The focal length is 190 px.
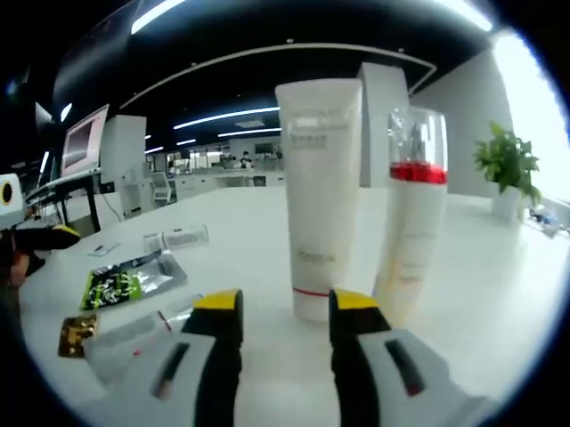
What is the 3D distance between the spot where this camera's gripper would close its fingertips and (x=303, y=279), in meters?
0.007

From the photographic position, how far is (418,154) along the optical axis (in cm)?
9.2

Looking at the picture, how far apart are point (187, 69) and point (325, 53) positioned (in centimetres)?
221.3

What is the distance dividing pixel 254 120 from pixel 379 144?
3.414m

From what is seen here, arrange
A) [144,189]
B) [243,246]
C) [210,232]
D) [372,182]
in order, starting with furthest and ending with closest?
[144,189] > [372,182] > [210,232] > [243,246]

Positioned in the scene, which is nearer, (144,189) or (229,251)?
(229,251)

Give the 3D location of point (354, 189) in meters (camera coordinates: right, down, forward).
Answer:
(0.046, -0.014, 0.114)

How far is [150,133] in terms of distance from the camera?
4147 mm

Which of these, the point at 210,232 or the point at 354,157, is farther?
the point at 210,232

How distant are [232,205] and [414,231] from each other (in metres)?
0.574

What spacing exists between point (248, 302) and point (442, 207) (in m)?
0.181

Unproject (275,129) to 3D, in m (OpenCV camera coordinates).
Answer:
(-0.211, -2.135, 4.573)

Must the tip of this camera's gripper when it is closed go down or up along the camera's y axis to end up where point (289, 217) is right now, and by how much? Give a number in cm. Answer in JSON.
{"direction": "up", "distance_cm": 5.1}

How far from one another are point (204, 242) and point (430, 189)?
322 millimetres

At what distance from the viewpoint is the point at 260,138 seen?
4.689m

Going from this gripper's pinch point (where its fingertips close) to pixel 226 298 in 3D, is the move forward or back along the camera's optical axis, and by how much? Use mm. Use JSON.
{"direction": "back", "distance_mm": 37}

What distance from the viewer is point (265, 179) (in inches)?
96.20

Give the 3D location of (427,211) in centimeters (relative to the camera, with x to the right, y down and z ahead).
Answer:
(8.8, 0.0, 9.0)

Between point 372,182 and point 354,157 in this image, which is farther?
point 372,182

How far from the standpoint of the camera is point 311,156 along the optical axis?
11.1cm

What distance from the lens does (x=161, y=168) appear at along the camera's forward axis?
179.52 inches

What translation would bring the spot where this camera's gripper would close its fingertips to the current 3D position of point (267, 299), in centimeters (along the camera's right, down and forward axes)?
(-2.7, 3.2, 4.3)

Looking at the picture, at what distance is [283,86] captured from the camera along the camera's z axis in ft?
0.358

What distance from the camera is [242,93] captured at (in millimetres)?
3440

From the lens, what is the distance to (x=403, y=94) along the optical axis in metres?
1.931

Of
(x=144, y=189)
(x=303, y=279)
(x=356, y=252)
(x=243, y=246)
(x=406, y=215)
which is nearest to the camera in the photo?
(x=406, y=215)

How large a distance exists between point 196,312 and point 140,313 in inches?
4.87
